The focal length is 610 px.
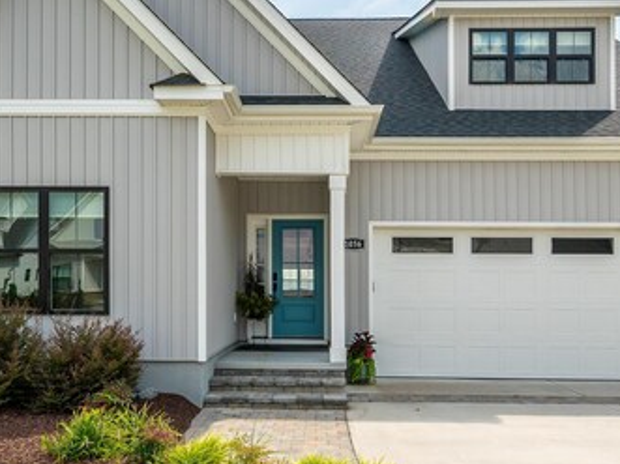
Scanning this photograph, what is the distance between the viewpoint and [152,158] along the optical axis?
7.64 meters

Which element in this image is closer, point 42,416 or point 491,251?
point 42,416

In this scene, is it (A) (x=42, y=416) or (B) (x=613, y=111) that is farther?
(B) (x=613, y=111)

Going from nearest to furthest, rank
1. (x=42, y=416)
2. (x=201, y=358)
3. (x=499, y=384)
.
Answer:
1. (x=42, y=416)
2. (x=201, y=358)
3. (x=499, y=384)

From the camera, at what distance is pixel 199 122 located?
761 centimetres

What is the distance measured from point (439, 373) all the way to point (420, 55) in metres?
6.39

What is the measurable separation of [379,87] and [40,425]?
8.16 metres

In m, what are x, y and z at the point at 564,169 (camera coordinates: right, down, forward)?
(4.19, -1.04, 9.88)

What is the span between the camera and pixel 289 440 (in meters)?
6.54

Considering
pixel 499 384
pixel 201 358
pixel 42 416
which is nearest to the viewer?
pixel 42 416

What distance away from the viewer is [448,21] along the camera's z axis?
10.9 meters

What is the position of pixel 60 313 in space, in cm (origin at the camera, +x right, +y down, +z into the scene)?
(-311, 101, 763)

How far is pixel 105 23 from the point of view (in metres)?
7.61

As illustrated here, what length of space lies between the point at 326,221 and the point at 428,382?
3220 mm

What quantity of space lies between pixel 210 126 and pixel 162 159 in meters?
0.89

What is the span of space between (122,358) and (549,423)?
5.14 meters

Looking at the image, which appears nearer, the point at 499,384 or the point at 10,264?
the point at 10,264

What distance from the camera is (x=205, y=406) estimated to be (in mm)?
7837

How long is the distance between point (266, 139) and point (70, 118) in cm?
263

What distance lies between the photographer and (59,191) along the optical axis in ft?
25.2

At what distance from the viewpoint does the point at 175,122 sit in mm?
7654

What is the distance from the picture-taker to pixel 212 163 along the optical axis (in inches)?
329

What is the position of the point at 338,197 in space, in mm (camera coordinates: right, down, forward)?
(415, -512, 8852)
